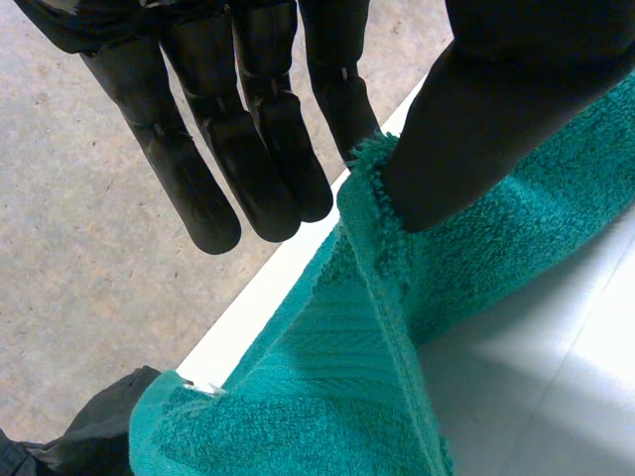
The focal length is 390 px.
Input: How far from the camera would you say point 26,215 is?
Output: 54.3 cm
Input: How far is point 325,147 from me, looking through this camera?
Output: 71.4 cm
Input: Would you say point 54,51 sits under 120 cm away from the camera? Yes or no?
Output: Yes
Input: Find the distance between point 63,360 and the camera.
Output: 56.5 cm
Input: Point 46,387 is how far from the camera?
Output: 55.7 cm
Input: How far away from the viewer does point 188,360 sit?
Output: 60.9 cm
